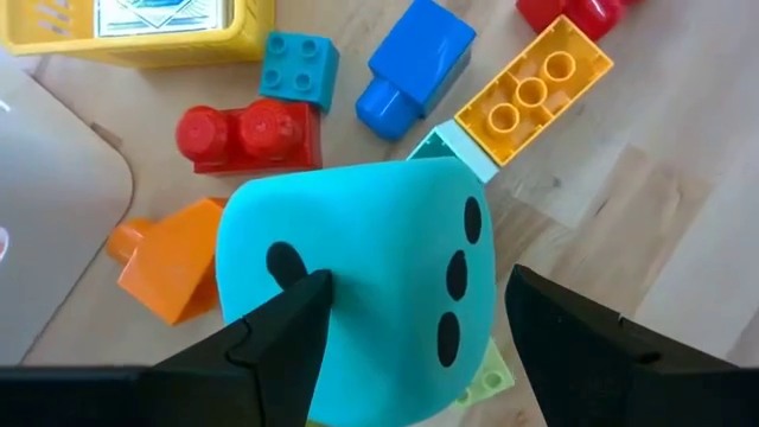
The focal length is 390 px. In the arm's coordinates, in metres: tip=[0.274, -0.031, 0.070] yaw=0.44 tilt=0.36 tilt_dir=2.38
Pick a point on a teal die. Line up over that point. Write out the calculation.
Teal die: at (369, 285)
Where the gripper would land: (418, 284)
Gap right in the picture ≈ -0.012 m
Gap up in the picture ≈ 0.001 m
Picture right, in the arm's axes = (cos(yaw), sin(yaw)) = (cos(0.44), sin(0.44)) = (0.905, 0.426)
Picture up, in the arm's axes = (-sin(yaw), cos(yaw)) = (-0.426, 0.905)
Move = gap right · picture right + gap up · picture up = -0.012 · (0.905, 0.426) + 0.001 · (-0.426, 0.905) = (-0.011, -0.004) m
Target = tip + move = (0.274, -0.031) + (-0.011, -0.004) = (0.263, -0.035) m
Distance to move = √((-0.011)² + (-0.004)²) = 0.012 m
Lined up before the move (within 0.02 m)? 0.012 < 0.02, so yes
